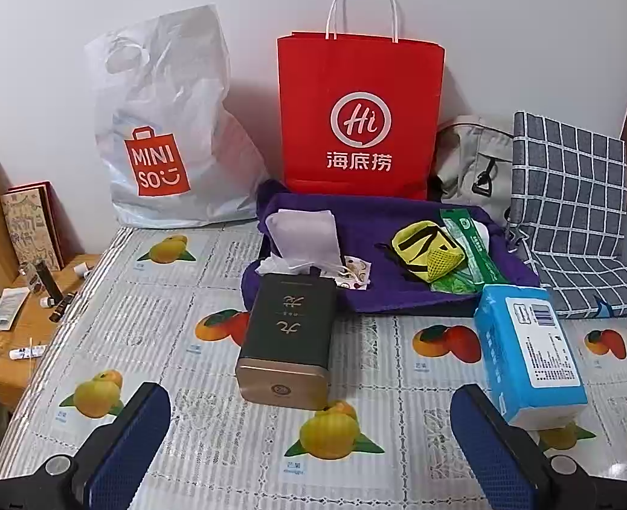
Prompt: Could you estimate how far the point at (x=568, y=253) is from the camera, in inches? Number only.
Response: 20.0

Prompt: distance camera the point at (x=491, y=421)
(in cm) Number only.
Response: 8.4

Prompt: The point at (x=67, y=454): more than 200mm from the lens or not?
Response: yes

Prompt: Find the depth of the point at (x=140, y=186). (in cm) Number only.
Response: 49.0

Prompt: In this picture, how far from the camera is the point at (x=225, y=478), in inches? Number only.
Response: 10.7

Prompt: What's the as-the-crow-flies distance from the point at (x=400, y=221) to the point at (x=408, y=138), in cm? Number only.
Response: 13.0

